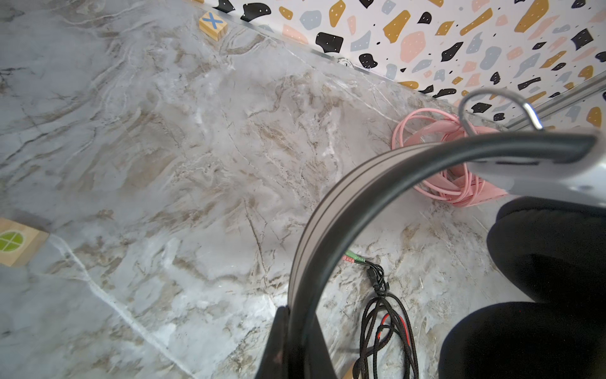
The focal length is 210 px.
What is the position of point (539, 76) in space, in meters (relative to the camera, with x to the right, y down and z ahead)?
(0.591, -0.282, 0.524)

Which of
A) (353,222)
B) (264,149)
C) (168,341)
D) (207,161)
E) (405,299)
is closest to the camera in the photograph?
(353,222)

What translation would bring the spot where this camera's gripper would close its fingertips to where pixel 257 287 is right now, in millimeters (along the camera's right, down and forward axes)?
(-49, 47, 158)

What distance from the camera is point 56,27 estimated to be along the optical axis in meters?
0.249

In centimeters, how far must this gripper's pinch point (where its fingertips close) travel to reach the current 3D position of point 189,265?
18.3

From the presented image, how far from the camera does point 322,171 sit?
1.101ft

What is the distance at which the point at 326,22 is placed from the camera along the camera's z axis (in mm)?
399

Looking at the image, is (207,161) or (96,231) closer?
(96,231)

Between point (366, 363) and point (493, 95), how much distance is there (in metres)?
0.704

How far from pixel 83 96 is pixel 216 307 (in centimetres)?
26.6

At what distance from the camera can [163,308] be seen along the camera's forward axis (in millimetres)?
213

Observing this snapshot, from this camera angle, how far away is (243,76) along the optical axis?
13.00 inches

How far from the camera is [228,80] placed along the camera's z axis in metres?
0.318

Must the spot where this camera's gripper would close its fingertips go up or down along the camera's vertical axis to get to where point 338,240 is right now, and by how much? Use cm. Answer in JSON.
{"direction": "up", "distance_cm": 3.9}

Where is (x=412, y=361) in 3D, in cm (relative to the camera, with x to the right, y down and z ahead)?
(16.0, 21.2, 29.7)

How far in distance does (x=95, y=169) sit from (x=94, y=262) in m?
0.091

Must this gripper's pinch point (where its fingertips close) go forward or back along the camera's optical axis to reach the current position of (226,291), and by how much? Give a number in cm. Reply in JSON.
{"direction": "forward", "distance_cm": 14.4}

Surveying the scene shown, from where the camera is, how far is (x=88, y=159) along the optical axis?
22.5cm

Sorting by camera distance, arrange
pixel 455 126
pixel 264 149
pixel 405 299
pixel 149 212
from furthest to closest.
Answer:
pixel 455 126, pixel 405 299, pixel 264 149, pixel 149 212

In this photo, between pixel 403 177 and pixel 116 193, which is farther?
pixel 116 193

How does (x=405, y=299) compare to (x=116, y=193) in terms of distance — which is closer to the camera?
(x=116, y=193)

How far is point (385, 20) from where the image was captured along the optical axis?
0.400 m

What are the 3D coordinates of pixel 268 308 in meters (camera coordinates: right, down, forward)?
(-0.036, 0.120, 0.250)

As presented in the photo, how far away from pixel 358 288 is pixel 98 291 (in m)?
0.294

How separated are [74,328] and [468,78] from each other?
0.801 m

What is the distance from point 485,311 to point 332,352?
186 millimetres

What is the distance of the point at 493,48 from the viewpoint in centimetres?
45.6
